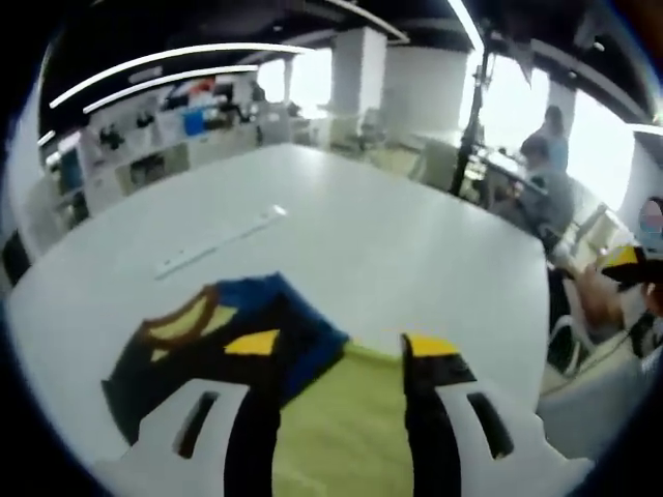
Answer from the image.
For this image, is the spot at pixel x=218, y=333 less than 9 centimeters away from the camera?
nope
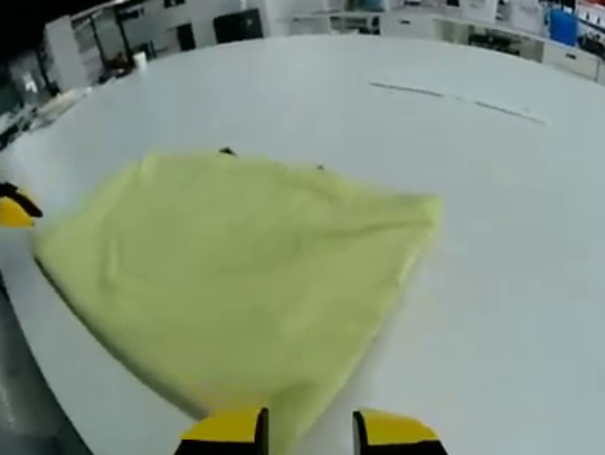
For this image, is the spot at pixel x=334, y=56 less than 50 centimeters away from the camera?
nope
